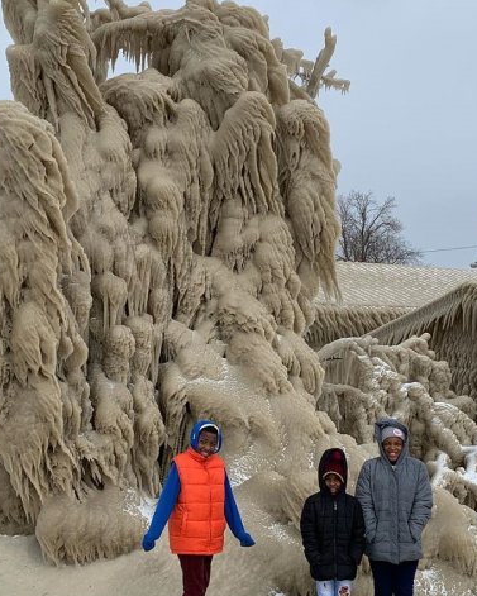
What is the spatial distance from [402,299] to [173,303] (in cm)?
1188

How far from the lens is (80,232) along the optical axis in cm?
605

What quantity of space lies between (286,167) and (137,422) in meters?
2.60

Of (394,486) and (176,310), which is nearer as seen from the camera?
(394,486)

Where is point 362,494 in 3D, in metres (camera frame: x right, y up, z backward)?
(0.70, -1.10, -4.73)

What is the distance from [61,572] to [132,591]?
0.51 metres

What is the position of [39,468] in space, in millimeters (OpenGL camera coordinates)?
(-1261, -1083, -5324)

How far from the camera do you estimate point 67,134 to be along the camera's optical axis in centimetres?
629

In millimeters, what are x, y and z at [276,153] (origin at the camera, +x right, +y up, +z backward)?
(312, 1188, -7131)

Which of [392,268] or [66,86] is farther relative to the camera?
[392,268]

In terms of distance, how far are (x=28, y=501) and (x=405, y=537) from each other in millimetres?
2433

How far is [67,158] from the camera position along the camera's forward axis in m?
6.20

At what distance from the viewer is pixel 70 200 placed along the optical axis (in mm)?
5643

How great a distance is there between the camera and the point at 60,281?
5.70m

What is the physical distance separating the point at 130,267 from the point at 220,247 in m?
0.97

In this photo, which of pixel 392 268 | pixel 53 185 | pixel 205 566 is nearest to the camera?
pixel 205 566

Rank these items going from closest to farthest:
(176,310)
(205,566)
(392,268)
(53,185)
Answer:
1. (205,566)
2. (53,185)
3. (176,310)
4. (392,268)

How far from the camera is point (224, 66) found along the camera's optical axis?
6.88 meters

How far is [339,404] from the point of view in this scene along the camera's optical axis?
348 inches

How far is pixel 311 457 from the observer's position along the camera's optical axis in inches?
237

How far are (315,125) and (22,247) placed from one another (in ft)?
9.25

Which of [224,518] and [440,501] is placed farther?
[440,501]

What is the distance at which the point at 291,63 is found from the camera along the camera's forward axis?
8.22 m
